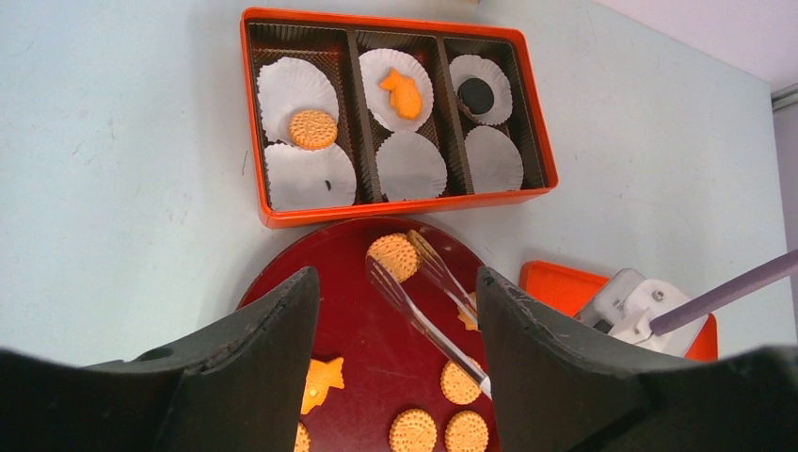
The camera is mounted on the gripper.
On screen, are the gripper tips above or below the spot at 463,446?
Above

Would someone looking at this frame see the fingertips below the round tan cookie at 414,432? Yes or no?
No

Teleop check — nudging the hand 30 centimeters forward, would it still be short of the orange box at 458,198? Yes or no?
No

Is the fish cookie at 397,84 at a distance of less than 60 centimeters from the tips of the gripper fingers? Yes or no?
Yes

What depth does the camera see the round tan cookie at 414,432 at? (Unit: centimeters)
39.0 centimeters

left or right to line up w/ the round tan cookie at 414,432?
Right

